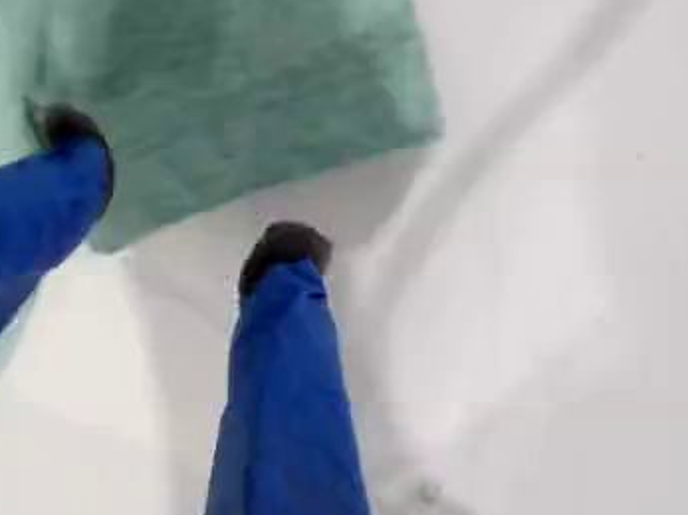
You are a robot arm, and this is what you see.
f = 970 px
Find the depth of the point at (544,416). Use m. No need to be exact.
0.26 m.
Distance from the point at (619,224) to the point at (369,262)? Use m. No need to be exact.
0.06 m.
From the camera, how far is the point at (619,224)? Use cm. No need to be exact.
24 cm.
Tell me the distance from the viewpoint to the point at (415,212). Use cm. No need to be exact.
25 cm.
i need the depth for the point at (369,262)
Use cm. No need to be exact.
26 cm.
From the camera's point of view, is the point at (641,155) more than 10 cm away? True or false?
True.
